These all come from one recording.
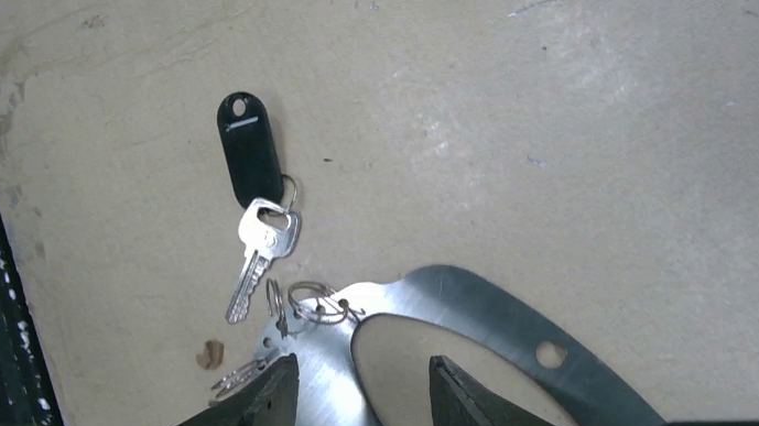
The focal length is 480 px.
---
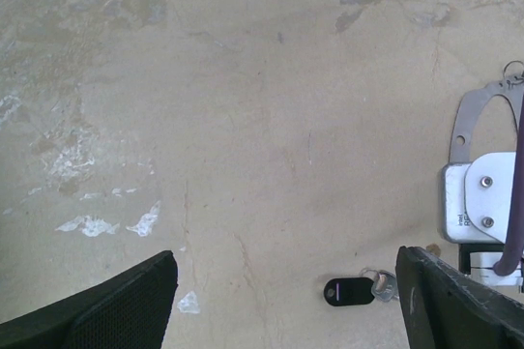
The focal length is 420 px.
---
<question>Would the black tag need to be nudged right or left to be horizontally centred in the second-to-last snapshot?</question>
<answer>right</answer>
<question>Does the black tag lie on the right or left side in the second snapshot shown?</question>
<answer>right</answer>
